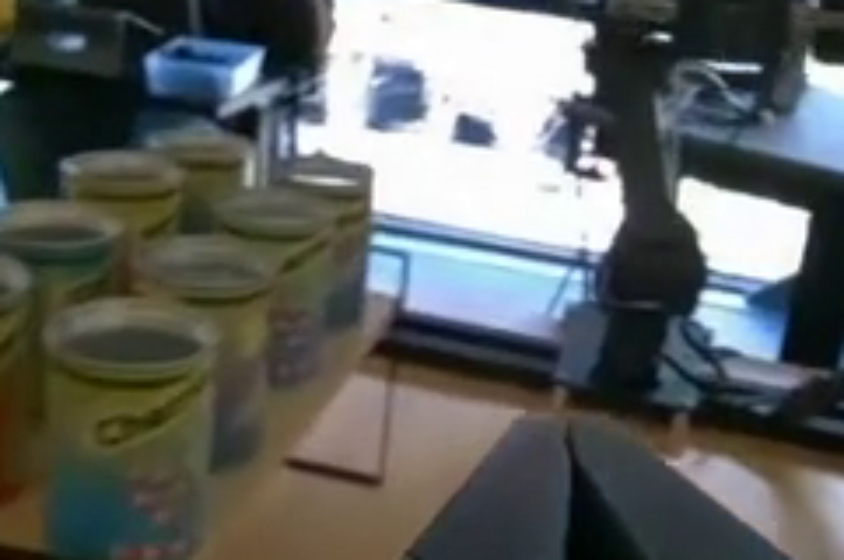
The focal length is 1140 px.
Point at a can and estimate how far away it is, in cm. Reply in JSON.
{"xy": [127, 344], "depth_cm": 45.1}
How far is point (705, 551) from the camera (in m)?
0.076
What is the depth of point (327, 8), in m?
2.785
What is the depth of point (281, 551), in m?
0.752
